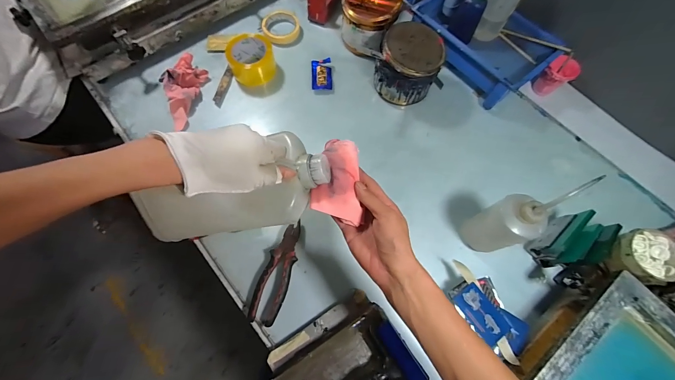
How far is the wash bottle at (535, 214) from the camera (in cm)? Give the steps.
Opposite edges: (459, 234), (606, 175)
Actual size ≈ 25.4 cm
Size in the image = √((606 - 459)² + (234 - 175)²) = 158 px
Focal length ≈ 290 px
Distance from the camera = focal length · actual size / size in the image = 290 · 25.4 / 158 = 46.6 cm
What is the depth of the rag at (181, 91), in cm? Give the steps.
Opposite edges: (204, 69), (174, 130)
Actual size ≈ 15.4 cm
Size in the image = √((204 - 174)² + (130 - 69)²) = 68 px
Distance from the camera = focal length · actual size / size in the image = 290 · 15.4 / 68 = 65.7 cm
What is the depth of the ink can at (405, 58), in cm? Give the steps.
Opposite edges: (409, 21), (409, 105)
Actual size ≈ 18.7 cm
Size in the image = 105 - 21 = 84 px
Distance from the camera = focal length · actual size / size in the image = 290 · 18.7 / 84 = 64.6 cm
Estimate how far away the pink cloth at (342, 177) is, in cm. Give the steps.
Opposite edges: (345, 140), (346, 223)
Actual size ≈ 11.7 cm
Size in the image = √((346 - 345)² + (223 - 140)²) = 83 px
Distance from the camera = focal length · actual size / size in the image = 290 · 11.7 / 83 = 40.9 cm
